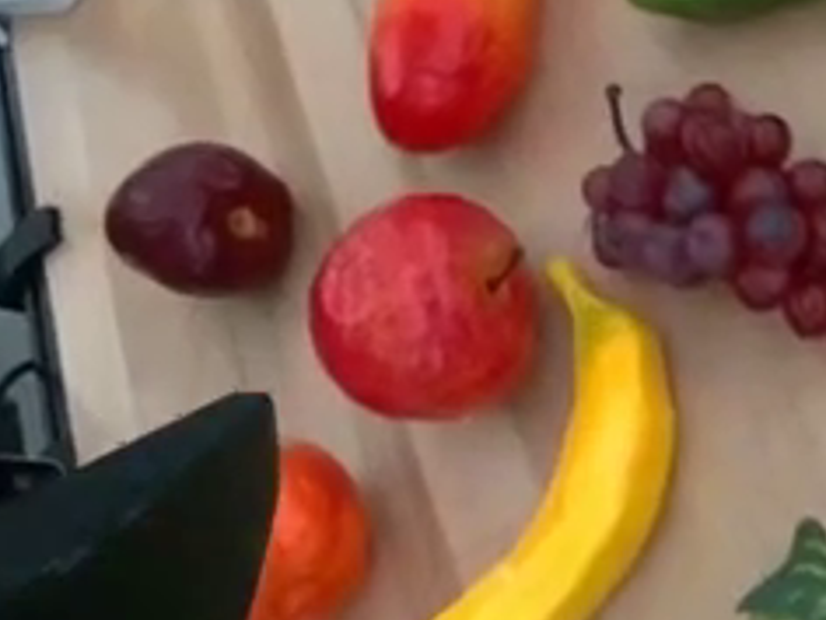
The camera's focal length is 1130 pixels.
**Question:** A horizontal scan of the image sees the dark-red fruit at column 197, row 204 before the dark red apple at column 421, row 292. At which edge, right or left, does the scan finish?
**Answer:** right

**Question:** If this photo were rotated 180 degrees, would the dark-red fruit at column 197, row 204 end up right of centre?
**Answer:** yes

